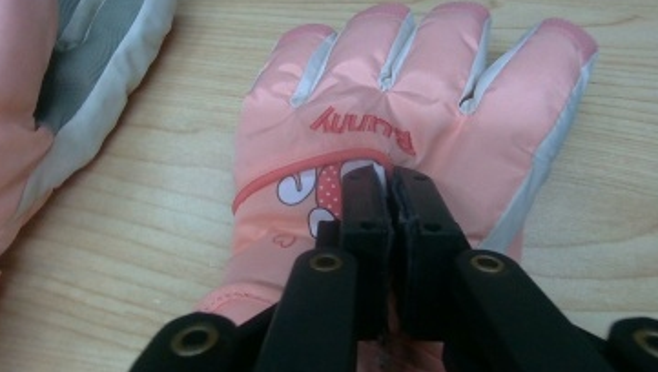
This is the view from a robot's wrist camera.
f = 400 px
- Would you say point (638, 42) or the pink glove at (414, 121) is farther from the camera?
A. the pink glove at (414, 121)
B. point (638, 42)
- B
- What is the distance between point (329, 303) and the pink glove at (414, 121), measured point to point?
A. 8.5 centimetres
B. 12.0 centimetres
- A
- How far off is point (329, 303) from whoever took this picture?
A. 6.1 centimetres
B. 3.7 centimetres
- A
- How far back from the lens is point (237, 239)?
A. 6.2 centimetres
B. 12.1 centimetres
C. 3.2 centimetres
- B
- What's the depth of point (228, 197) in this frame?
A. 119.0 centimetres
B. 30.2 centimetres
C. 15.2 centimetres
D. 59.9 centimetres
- C
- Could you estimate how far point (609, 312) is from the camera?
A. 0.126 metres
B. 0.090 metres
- A
